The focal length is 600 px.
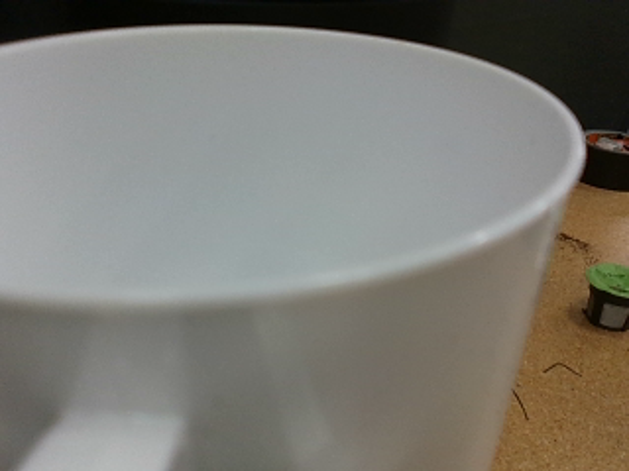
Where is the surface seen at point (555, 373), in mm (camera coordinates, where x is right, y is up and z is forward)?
(168, -101, 441)

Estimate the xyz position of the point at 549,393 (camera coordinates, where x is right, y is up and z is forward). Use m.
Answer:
(0.157, -0.111, 0.422)

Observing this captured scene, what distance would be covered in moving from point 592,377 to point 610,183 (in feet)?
1.312

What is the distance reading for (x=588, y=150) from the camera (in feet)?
2.502

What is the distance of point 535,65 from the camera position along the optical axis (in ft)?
2.605

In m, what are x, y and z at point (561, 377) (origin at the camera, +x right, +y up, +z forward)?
(0.171, -0.103, 0.437)

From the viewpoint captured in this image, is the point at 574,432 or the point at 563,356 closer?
the point at 574,432

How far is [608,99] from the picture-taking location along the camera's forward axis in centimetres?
88.4

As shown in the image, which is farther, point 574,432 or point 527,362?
point 527,362

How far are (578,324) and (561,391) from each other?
9.1 centimetres

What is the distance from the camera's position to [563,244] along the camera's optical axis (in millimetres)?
624

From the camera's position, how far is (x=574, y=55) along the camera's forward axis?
81.7 cm

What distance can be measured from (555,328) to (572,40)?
479 mm

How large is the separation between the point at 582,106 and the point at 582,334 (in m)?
0.491

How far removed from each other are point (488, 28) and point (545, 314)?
0.389 meters

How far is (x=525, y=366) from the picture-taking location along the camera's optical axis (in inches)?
17.59

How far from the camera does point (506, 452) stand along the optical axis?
37.3 cm

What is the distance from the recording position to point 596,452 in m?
0.376

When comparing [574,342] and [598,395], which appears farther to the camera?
[574,342]

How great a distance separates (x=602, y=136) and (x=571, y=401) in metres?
0.489

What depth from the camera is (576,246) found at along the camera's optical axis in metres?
0.623
